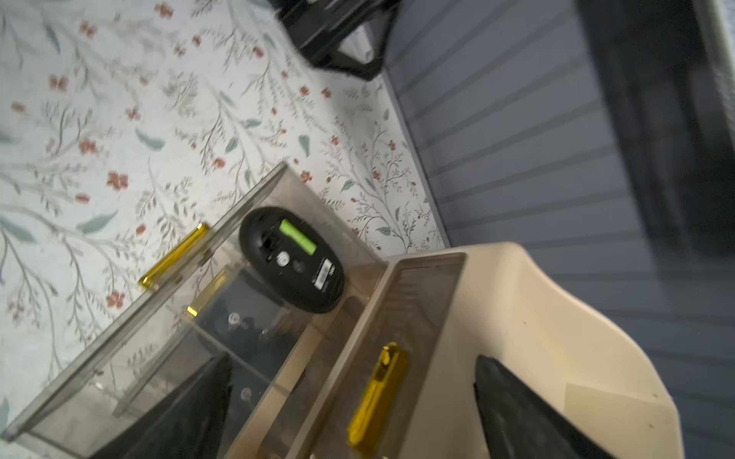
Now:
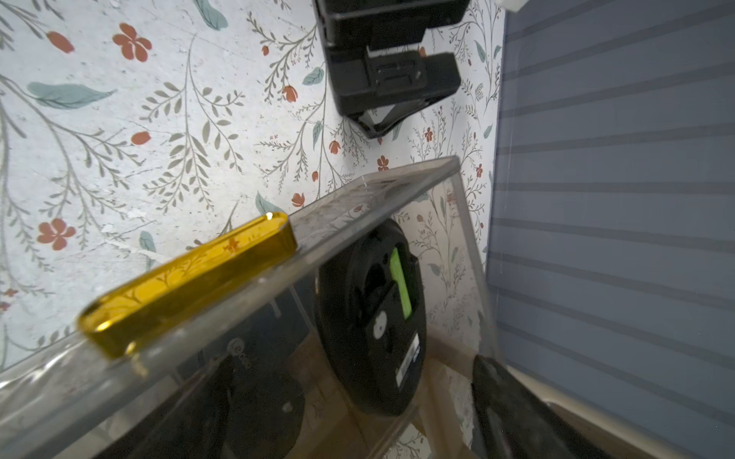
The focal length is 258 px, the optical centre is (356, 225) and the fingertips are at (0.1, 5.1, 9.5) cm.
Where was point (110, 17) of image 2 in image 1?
[101, 173]
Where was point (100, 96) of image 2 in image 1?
[111, 216]
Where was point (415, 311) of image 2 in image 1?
[318, 248]
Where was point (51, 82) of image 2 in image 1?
[86, 221]
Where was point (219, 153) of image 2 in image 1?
[188, 218]
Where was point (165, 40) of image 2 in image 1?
[134, 169]
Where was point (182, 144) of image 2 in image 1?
[165, 222]
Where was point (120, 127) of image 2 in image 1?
[127, 228]
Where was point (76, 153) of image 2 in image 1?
[111, 252]
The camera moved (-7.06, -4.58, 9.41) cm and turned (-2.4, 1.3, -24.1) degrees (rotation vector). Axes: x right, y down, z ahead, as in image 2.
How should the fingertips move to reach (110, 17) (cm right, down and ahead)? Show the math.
Same point in image 1: (101, 173)
Lens distortion: small, but non-square pixels can throw off triangulation
Estimated depth ≈ 13.7 cm
Right of the camera ≈ -13.1 cm
Down from the camera ≈ -10.4 cm
From the fingertips = (right, down, depth) - fingertips = (-13.1, -10.4, 13.7) - (0.1, 5.1, 9.5) = (-13.2, -15.5, 4.2) cm
Between the fingers? no
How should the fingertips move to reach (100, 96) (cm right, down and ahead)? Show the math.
Same point in image 1: (111, 216)
Lens distortion: small
Corrected for the turn = (111, 216) rotated by (2.4, -1.3, 24.1) degrees = (125, 101)
Shift in x = 125 - 100 = 25 px
Pixels from centre = 125 - 356 = -231 px
Depth = (focal length · move right - pixels from centre · move ahead) / shift = (258 · (-7.06) - (-231) · 9.41) / 25 = (-1821.48 - (-2173.71)) / 25 = 352.23 / 25 = 14.1 cm
Right of the camera ≈ -14.1 cm
Down from the camera ≈ -6.5 cm
From the fingertips = (right, down, depth) - fingertips = (-14.1, -6.5, 14.1) - (0.1, 5.1, 9.5) = (-14.2, -11.6, 4.6) cm
Between the fingers? no
